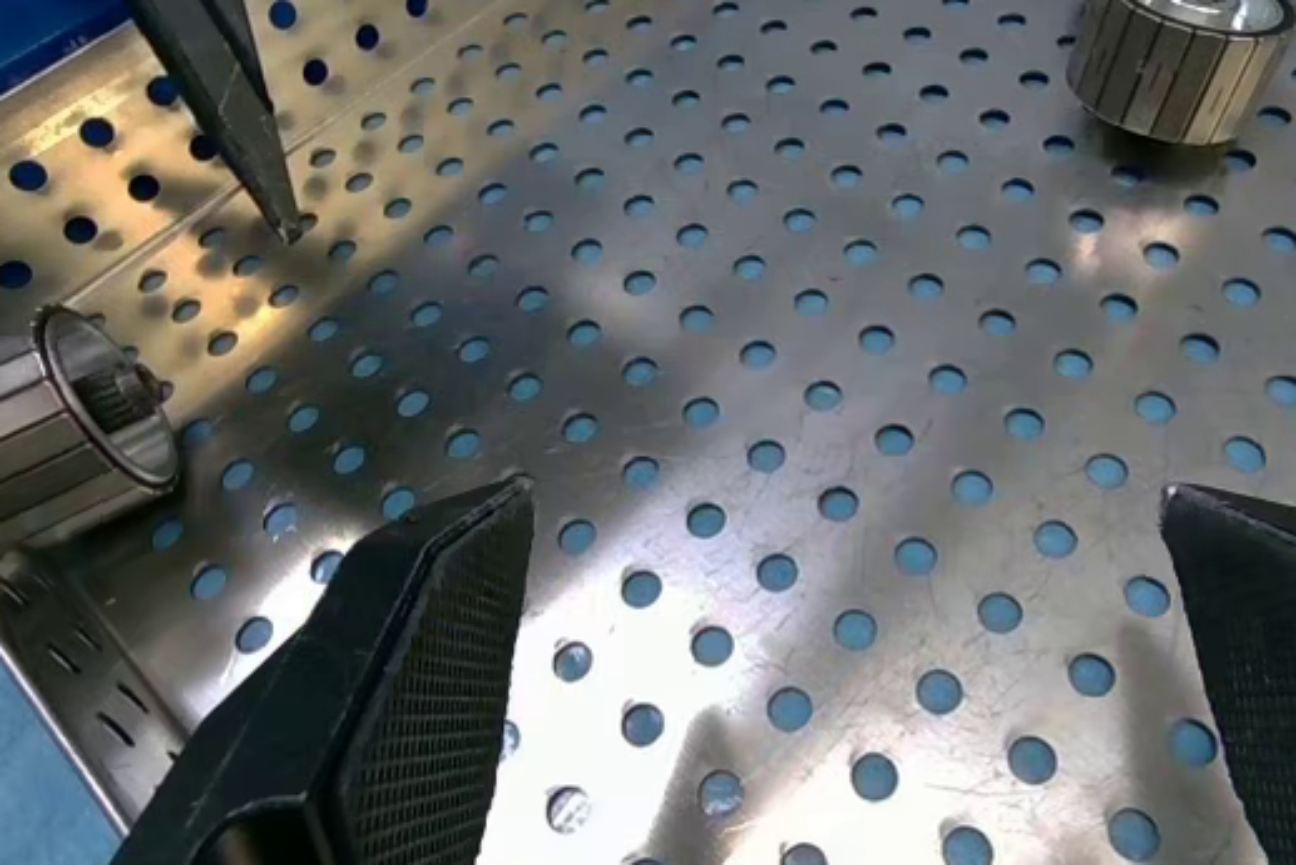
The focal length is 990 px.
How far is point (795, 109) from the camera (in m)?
0.209
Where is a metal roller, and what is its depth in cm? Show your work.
Pixel: (1181, 41)
Edges: (1086, 15), (1264, 83)
Apparent span = √((1264 - 1086)² + (83 - 15)²) = 191 px
Real span ≈ 3.3 cm
Distance = focal length · real span / apparent span = 990 · 3.3 / 191 = 17.1 cm
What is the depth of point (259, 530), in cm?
16.4
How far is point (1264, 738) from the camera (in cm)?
8.3
